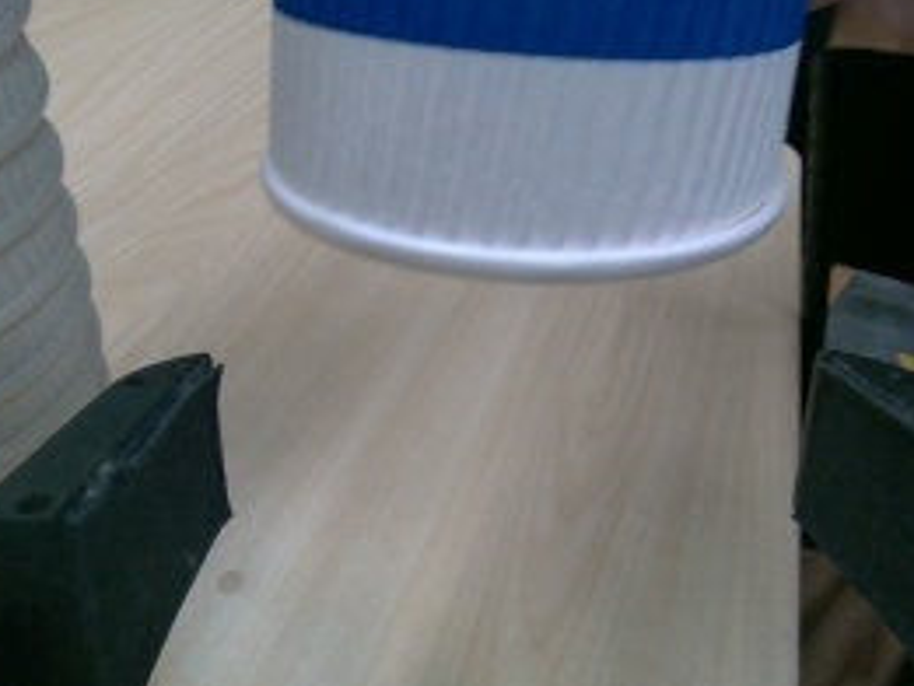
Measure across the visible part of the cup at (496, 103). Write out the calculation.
Real size ~ 6.5 cm
Edge pixels: (271, 103), (789, 103)
Size in pixels = 789 - 271 = 518 px
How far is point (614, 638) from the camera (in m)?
0.207
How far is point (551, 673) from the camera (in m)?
0.197
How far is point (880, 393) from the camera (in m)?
0.083
